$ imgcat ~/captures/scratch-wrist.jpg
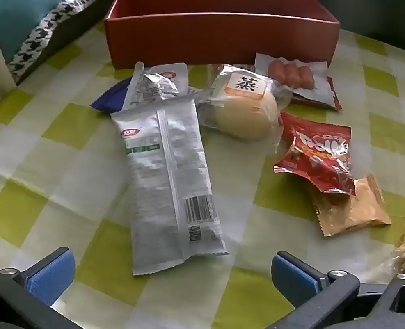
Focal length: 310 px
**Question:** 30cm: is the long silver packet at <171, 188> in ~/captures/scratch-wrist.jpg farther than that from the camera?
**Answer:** No

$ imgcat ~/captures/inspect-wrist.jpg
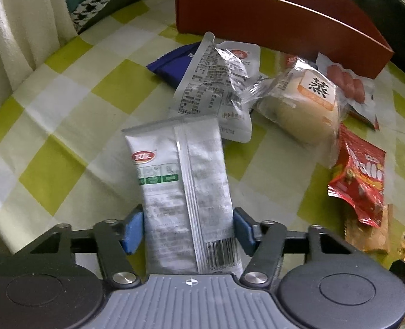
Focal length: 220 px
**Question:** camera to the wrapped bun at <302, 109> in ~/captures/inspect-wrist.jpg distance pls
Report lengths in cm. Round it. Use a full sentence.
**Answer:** Along the camera's viewing axis, the wrapped bun at <302, 109> in ~/captures/inspect-wrist.jpg is 16cm out.

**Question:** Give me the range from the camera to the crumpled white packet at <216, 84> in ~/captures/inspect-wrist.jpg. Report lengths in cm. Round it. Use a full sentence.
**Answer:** In camera coordinates, the crumpled white packet at <216, 84> in ~/captures/inspect-wrist.jpg has a depth of 16cm.

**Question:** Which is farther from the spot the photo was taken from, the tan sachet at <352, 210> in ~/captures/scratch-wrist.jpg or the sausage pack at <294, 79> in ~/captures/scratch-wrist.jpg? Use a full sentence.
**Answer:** Of the tan sachet at <352, 210> in ~/captures/scratch-wrist.jpg and the sausage pack at <294, 79> in ~/captures/scratch-wrist.jpg, the camera is farther from the sausage pack.

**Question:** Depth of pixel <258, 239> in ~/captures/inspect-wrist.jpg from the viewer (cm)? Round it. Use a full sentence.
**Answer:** Pixel <258, 239> in ~/captures/inspect-wrist.jpg lies at roughly 10cm from the camera.

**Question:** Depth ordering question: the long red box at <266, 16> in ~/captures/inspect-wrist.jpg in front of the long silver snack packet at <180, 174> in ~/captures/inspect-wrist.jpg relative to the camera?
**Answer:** No

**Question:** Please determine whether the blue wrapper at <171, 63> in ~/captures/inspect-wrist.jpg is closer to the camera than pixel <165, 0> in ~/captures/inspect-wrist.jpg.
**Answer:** Yes

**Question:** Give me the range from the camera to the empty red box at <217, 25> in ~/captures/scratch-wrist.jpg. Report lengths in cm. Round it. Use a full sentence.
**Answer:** The estimated depth of the empty red box at <217, 25> in ~/captures/scratch-wrist.jpg from the camera is 32cm.

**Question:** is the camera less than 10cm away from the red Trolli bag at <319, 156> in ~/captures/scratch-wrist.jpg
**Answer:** No

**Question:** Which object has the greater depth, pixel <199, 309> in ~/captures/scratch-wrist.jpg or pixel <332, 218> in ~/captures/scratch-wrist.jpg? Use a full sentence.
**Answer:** Comparing how far pixel <199, 309> in ~/captures/scratch-wrist.jpg and pixel <332, 218> in ~/captures/scratch-wrist.jpg are from the camera, the farther is pixel <332, 218> in ~/captures/scratch-wrist.jpg.

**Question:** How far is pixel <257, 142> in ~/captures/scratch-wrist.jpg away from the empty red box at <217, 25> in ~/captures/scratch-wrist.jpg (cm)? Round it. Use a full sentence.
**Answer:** The 3D distance between pixel <257, 142> in ~/captures/scratch-wrist.jpg and the empty red box at <217, 25> in ~/captures/scratch-wrist.jpg comes to 14cm.

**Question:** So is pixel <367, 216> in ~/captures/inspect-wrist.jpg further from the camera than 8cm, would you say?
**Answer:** Yes

